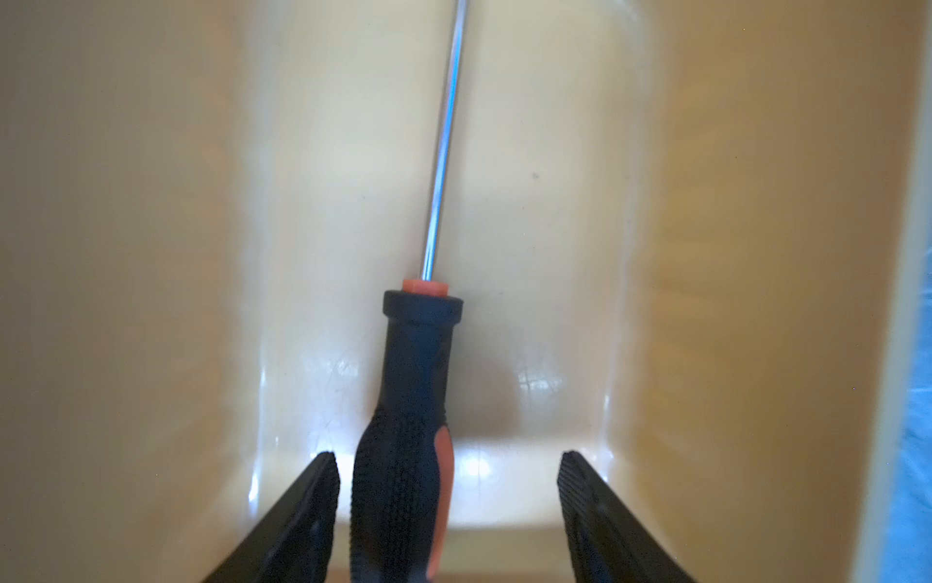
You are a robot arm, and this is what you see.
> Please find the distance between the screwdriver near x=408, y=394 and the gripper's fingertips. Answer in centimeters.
2.4 centimeters
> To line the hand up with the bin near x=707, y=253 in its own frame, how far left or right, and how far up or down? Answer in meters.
0.075 meters to the right / 0.052 meters up
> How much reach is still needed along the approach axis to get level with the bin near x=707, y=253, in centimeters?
2.7 centimeters
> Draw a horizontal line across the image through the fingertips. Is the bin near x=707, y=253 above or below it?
above
